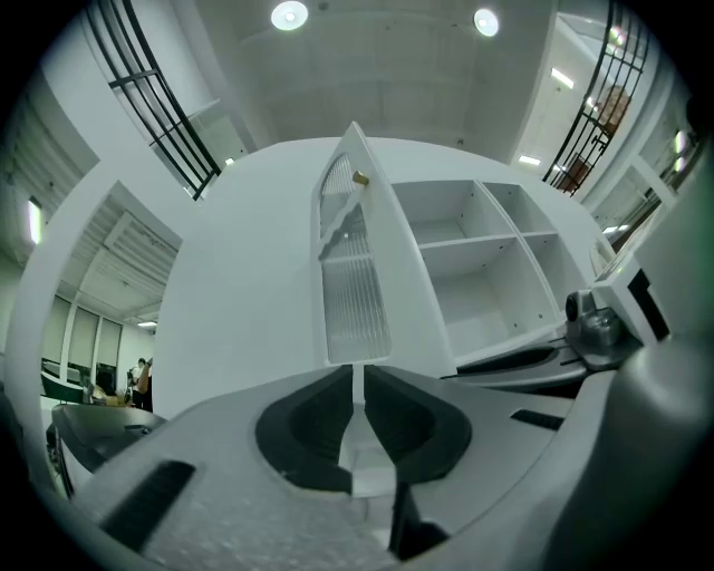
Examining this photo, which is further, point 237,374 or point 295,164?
point 295,164

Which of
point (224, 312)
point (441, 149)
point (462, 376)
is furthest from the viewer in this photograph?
point (441, 149)

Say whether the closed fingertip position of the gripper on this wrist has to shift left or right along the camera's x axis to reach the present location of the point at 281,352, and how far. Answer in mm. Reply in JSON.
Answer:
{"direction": "left", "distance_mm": 301}

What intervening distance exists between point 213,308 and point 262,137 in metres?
3.590

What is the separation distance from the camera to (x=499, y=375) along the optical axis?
0.267ft

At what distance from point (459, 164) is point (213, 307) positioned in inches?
75.23

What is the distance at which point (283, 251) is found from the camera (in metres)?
0.801

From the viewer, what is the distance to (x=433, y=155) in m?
1.124

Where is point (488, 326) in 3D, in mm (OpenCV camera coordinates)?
(507, 168, 552)

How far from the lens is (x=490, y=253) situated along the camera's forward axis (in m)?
0.524

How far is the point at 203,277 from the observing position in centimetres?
81.7

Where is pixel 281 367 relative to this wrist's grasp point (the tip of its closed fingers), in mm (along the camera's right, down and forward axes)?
(-296, 267, 460)

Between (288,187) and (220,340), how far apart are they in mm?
1053

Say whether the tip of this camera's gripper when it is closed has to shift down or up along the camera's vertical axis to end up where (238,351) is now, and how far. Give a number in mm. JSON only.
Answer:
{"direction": "down", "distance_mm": 243}

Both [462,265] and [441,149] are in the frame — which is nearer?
[462,265]

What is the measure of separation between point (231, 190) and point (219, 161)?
3207mm

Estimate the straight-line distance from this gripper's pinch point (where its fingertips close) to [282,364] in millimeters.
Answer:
607

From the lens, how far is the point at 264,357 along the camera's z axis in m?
0.592

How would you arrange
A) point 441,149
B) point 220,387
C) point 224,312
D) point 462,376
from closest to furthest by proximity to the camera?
1. point 462,376
2. point 220,387
3. point 224,312
4. point 441,149

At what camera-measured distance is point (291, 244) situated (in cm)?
81.4

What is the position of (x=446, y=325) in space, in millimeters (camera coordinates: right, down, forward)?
(332, 156, 577)

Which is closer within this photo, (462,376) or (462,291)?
(462,376)

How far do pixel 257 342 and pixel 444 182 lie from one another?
1017 mm

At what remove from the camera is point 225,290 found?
749mm

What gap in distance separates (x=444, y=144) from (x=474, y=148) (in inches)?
36.35

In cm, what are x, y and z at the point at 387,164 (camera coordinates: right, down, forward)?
(21.9, -86.9, 107.5)

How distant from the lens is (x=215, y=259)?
2.815 ft
